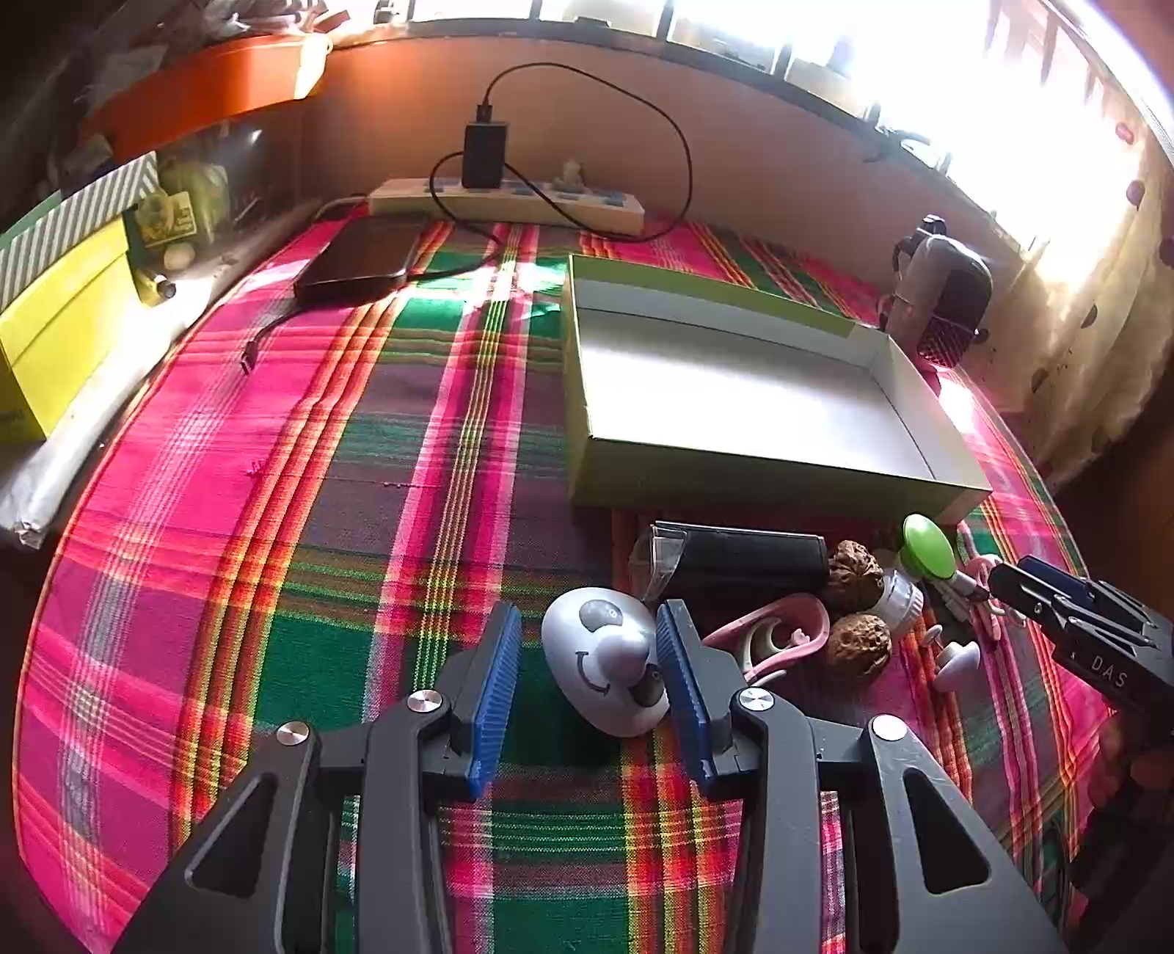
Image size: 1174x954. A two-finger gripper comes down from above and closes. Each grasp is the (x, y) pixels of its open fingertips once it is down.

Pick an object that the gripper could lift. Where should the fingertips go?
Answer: [[227, 364], [289, 349]]

